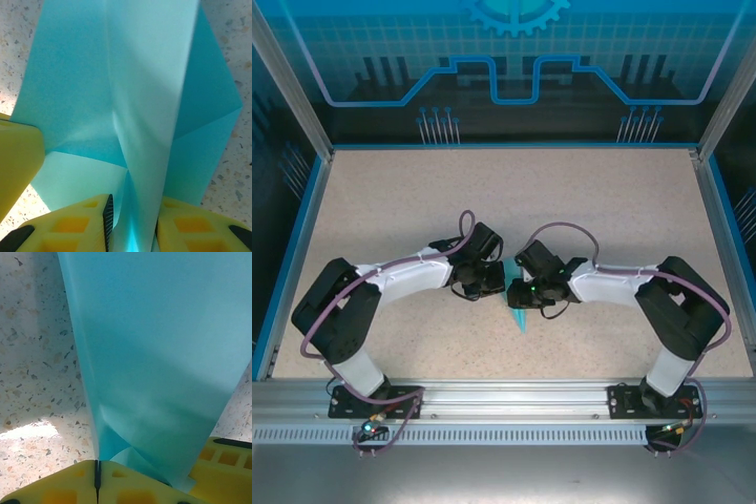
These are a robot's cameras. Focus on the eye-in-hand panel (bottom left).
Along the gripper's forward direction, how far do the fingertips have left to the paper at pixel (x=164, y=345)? Around 27 millimetres to go.
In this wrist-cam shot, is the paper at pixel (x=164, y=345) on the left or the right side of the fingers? It's right for the paper at pixel (x=164, y=345).
